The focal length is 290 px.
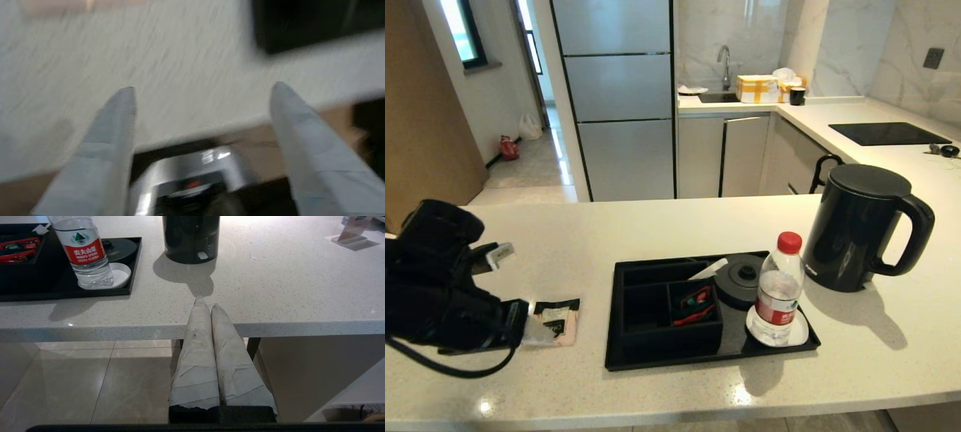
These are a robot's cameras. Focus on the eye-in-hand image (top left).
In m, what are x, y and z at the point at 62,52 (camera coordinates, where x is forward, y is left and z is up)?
(0.195, 0.089, 0.038)

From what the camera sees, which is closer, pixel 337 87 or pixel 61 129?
pixel 61 129

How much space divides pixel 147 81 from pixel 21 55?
0.09m

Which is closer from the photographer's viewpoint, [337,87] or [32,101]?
[32,101]

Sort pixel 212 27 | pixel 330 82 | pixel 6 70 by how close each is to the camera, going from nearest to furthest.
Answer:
pixel 6 70
pixel 212 27
pixel 330 82

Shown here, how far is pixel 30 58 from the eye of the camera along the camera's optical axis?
189mm

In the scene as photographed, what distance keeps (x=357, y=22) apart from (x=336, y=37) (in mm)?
22

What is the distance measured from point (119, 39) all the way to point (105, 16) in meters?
0.02

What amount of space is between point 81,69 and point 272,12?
0.15m

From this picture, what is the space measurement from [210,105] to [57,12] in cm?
13.5

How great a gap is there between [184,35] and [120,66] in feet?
0.17

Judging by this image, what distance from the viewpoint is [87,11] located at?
0.633 feet

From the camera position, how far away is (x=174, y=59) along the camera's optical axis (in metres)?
0.23

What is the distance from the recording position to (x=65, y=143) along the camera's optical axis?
0.703 ft

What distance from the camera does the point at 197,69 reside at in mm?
235

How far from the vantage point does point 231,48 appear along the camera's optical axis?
0.789 ft

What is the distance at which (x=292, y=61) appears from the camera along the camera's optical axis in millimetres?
265

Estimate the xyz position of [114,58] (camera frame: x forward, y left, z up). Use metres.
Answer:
(0.209, 0.056, 0.035)

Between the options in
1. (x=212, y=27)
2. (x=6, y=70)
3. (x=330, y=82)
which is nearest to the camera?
(x=6, y=70)

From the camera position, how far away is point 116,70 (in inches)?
8.35

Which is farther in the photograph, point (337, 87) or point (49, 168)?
point (337, 87)

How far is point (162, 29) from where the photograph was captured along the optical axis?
0.22 meters

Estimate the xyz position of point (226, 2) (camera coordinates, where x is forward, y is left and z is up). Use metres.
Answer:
(0.227, -0.025, 0.081)
